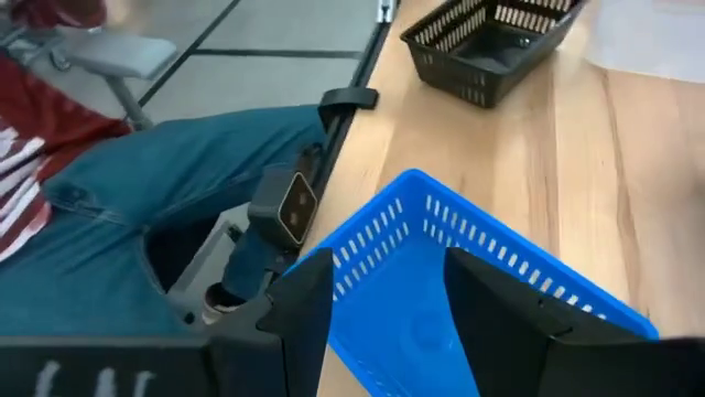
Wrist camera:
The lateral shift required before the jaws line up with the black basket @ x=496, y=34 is 149 millimeters right.
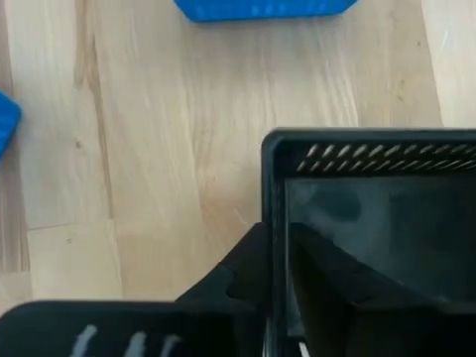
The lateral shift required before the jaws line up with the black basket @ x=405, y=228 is 71 millimeters right.
